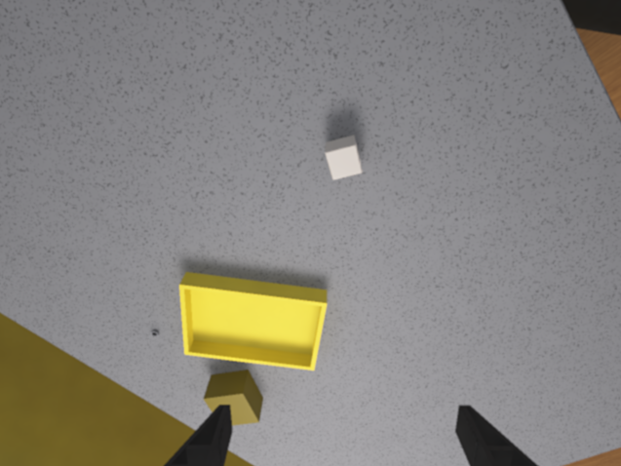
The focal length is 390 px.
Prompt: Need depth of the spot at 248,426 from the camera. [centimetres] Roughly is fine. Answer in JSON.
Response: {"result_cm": 66}

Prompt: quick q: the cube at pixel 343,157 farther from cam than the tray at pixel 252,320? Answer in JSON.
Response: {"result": false}

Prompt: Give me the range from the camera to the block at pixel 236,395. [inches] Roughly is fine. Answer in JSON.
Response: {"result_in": 22}

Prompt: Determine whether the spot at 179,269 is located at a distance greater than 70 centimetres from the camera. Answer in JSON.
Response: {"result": false}

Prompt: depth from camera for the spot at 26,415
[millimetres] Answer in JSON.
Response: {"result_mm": 702}

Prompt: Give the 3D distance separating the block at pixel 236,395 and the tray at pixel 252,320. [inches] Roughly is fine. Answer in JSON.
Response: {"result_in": 5}

